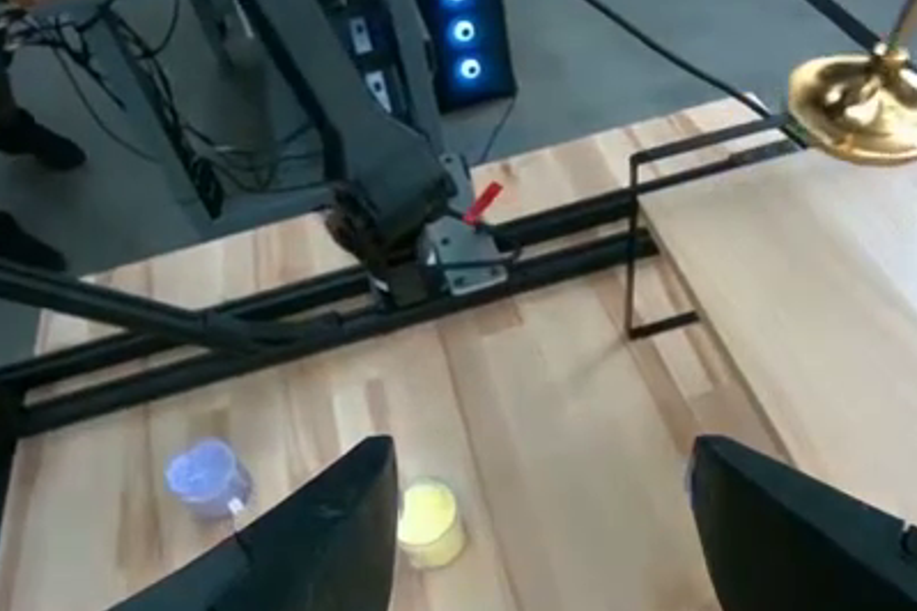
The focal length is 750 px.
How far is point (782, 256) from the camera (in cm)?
45.0
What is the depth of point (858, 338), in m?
0.41
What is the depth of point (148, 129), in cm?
156.7
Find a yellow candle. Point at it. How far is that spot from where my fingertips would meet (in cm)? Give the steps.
Where the fingertips would meet: pixel (562, 477), depth: about 10.9 cm
Yellow candle: pixel (430, 527), depth: about 49.1 cm
Ahead = object depth - fingertip depth = 49.1 - 10.9 = 38.2 cm
Right of the fingertips: about -4.9 cm
Down from the fingertips: about 9.8 cm
Straight-line distance = sqrt(ahead^2 + right^2 + down^2) = sqrt(38.2^2 + (-4.9)^2 + 9.8^2) = 39.7 cm
